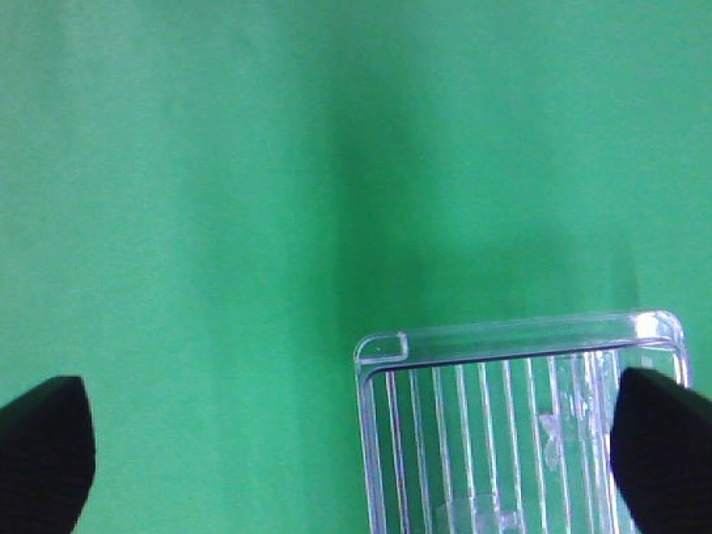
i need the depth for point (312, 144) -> I'd estimate 30.1 cm.
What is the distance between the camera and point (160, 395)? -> 29.8 cm or so.
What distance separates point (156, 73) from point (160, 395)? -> Just about 14.7 cm.
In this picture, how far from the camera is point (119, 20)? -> 29.3 cm, roughly.
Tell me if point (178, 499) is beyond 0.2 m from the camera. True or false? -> true
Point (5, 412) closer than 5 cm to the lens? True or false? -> false
